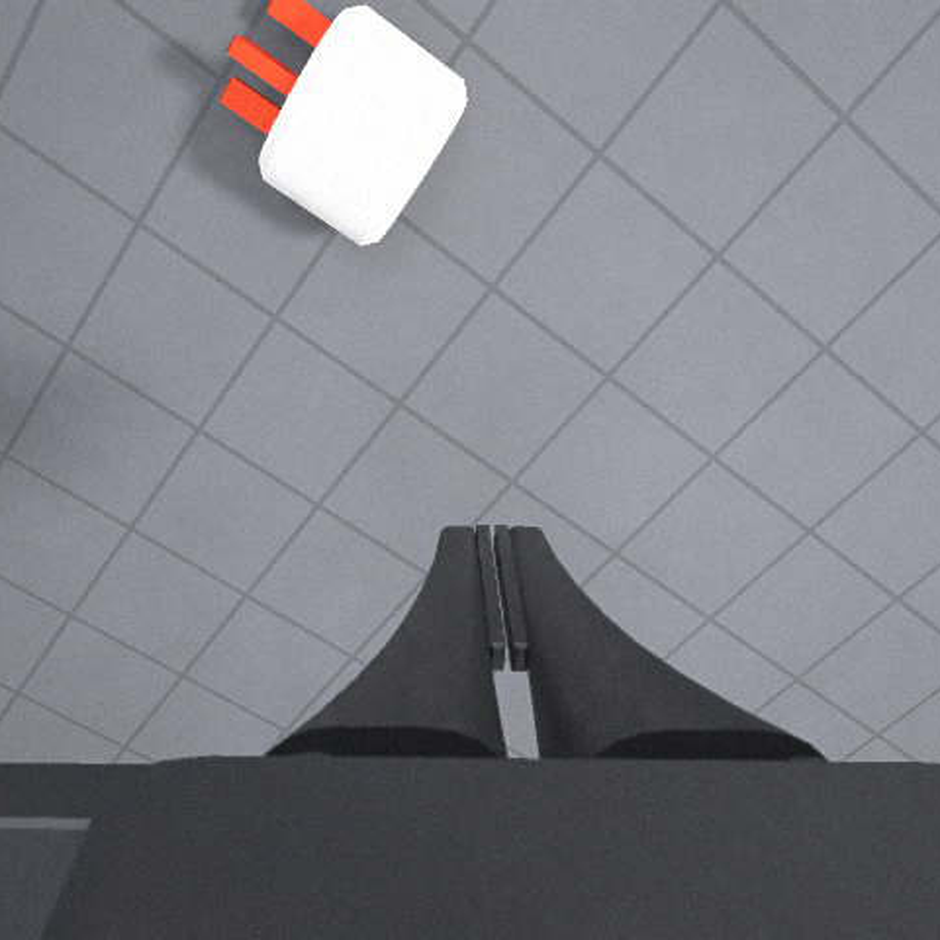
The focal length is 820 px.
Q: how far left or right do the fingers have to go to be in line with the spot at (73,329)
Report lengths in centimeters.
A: 11 centimeters left
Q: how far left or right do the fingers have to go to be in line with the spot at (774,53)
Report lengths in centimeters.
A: 7 centimeters right
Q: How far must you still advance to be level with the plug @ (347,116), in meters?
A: 0.09 meters
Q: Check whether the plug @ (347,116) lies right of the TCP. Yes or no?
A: no
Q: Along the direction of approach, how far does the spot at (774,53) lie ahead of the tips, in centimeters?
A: 12 centimeters
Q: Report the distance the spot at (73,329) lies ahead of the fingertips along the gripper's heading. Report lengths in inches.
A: 5 inches
